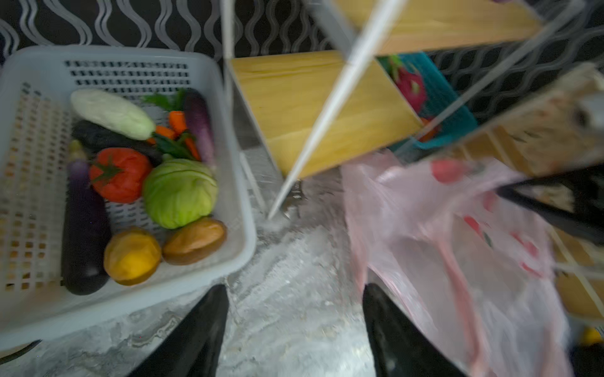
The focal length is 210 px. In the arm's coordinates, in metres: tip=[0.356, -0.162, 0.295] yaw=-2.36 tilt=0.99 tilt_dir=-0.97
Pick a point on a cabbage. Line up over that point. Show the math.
Cabbage: at (180, 192)
Where the gripper would land: (248, 300)
Offset right in the picture: about -0.109 m
Offset up in the picture: about 0.119 m
Picture right, in the arm's axes = (cos(yaw), sin(yaw)) = (cos(-2.36), sin(-2.36)) = (-0.710, -0.704)
Picture up, in the arm's axes = (-sin(yaw), cos(yaw)) = (0.704, -0.710)
Move = offset right * picture right + offset up * picture up = -0.109 * (-0.710, -0.704) + 0.119 * (0.704, -0.710) = (0.161, -0.008) m
Target = tip + move = (0.356, -0.162) + (0.161, -0.008) = (0.517, -0.170) m
Length of the move = sqrt(0.161^2 + (-0.008)^2) = 0.161 m
Lined up already (within 0.02 m)? 0.161 >= 0.02, so no
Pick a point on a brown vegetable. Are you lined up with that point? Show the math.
Brown vegetable: at (194, 239)
Where the gripper would land: (248, 300)
Offset right in the picture: about -0.084 m
Offset up in the picture: about 0.068 m
Picture right, in the arm's axes = (cos(yaw), sin(yaw)) = (cos(-2.36), sin(-2.36)) = (-0.710, -0.704)
Picture up, in the arm's axes = (-sin(yaw), cos(yaw)) = (0.704, -0.710)
Move = offset right * picture right + offset up * picture up = -0.084 * (-0.710, -0.704) + 0.068 * (0.704, -0.710) = (0.108, 0.011) m
Target = tip + move = (0.356, -0.162) + (0.108, 0.011) = (0.464, -0.151) m
Length of the move = sqrt(0.108^2 + 0.011^2) = 0.109 m
Lined up (within 0.02 m)? 0.109 >= 0.02, so no
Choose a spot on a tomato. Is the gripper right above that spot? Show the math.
Tomato: at (118, 175)
Where the gripper would land: (248, 300)
Offset right in the picture: about -0.193 m
Offset up in the picture: about 0.141 m
Picture right, in the arm's axes = (cos(yaw), sin(yaw)) = (cos(-2.36), sin(-2.36)) = (-0.710, -0.704)
Picture up, in the arm's axes = (-sin(yaw), cos(yaw)) = (0.704, -0.710)
Move = offset right * picture right + offset up * picture up = -0.193 * (-0.710, -0.704) + 0.141 * (0.704, -0.710) = (0.236, 0.036) m
Target = tip + move = (0.356, -0.162) + (0.236, 0.036) = (0.592, -0.126) m
Length of the move = sqrt(0.236^2 + 0.036^2) = 0.239 m
Lined up (within 0.02 m)? 0.239 >= 0.02, so no
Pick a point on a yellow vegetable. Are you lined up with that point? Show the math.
Yellow vegetable: at (132, 256)
Where the gripper would land: (248, 300)
Offset right in the picture: about -0.141 m
Offset up in the picture: about 0.041 m
Picture right, in the arm's axes = (cos(yaw), sin(yaw)) = (cos(-2.36), sin(-2.36)) = (-0.710, -0.704)
Picture up, in the arm's axes = (-sin(yaw), cos(yaw)) = (0.704, -0.710)
Move = offset right * picture right + offset up * picture up = -0.141 * (-0.710, -0.704) + 0.041 * (0.704, -0.710) = (0.129, 0.070) m
Target = tip + move = (0.356, -0.162) + (0.129, 0.070) = (0.485, -0.092) m
Length of the move = sqrt(0.129^2 + 0.070^2) = 0.147 m
Lined up (within 0.02 m)? 0.147 >= 0.02, so no
